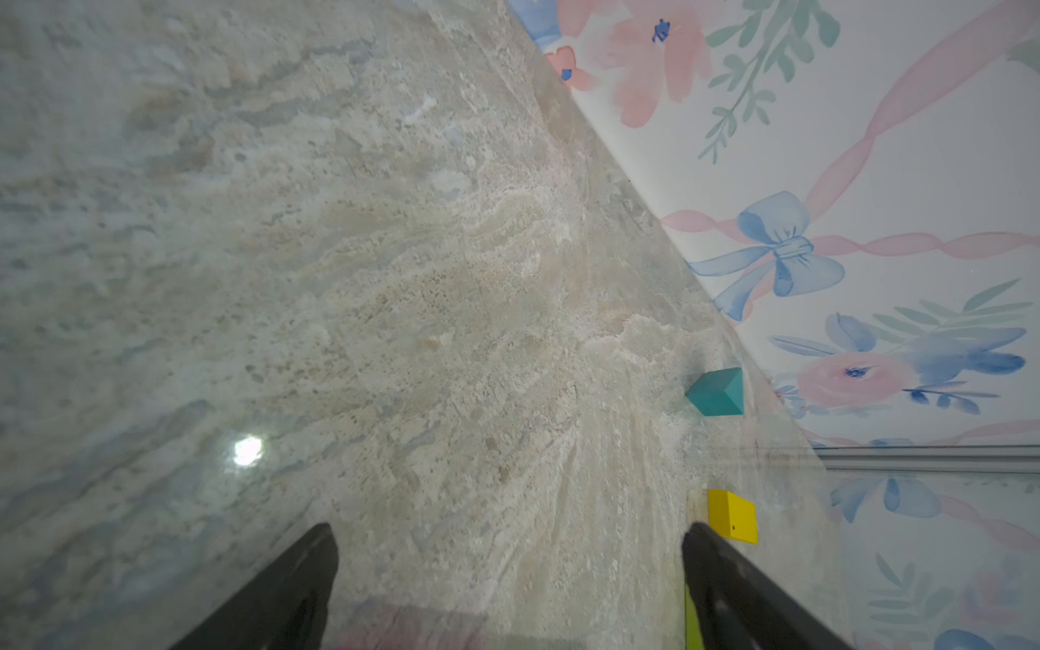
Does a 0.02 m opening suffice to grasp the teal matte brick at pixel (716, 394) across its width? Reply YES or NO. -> NO
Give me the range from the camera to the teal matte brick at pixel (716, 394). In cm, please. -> 28.5
